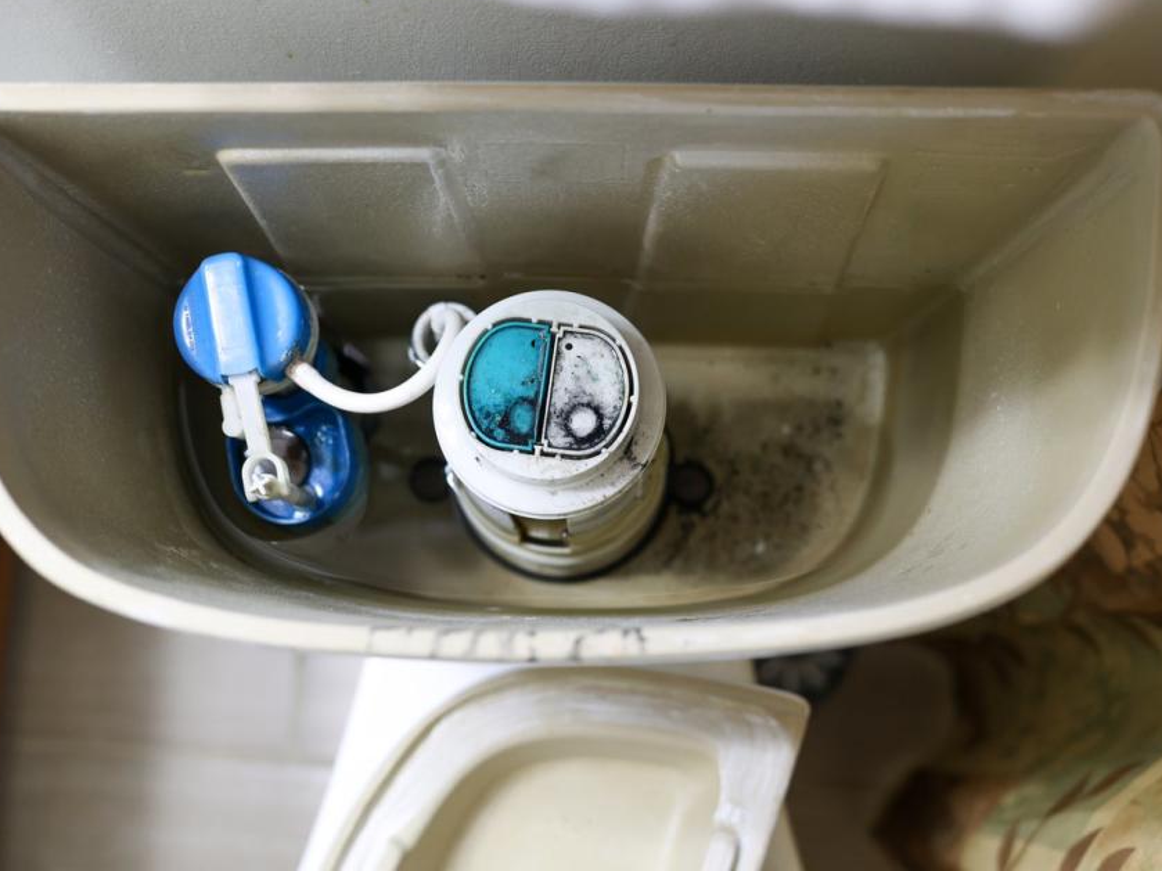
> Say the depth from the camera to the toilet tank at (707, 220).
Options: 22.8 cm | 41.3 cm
41.3 cm
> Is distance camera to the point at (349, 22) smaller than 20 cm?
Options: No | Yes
No
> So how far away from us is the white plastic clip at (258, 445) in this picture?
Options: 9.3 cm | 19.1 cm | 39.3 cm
39.3 cm
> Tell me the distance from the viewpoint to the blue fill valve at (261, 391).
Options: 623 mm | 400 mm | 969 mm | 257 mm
400 mm
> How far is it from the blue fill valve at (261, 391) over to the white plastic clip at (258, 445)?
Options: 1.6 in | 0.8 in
0.8 in
